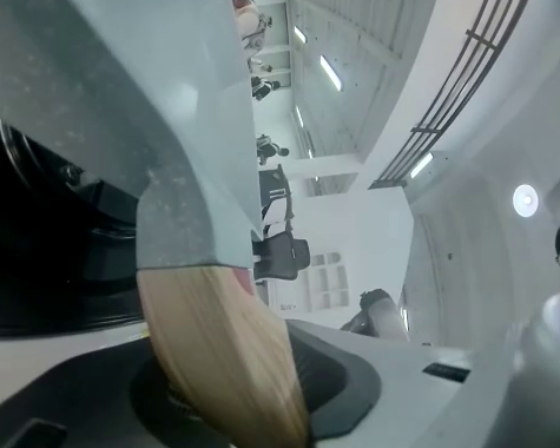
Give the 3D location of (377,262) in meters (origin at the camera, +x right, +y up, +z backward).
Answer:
(1.838, -0.700, -3.117)

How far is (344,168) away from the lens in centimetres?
294.7

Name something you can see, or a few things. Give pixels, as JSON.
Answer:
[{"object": "handle", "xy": [228, 375]}]

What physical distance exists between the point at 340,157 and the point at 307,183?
275.8cm

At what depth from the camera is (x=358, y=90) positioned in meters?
2.628

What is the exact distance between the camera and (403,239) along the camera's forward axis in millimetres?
3240

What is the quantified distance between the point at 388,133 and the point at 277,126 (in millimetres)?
4621

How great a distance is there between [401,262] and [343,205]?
1.592 m

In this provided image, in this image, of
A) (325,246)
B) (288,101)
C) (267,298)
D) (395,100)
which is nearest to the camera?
(395,100)

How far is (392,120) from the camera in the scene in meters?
1.916

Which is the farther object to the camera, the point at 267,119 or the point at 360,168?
the point at 267,119

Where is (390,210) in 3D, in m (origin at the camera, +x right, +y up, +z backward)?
(2.275, 0.284, -3.400)

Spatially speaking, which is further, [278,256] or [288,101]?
[288,101]

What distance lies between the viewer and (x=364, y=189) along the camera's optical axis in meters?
3.623

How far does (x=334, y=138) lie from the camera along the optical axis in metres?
4.255

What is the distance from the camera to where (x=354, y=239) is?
10.546 ft

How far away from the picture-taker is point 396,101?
163.8 centimetres

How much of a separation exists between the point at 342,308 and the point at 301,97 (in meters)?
6.417
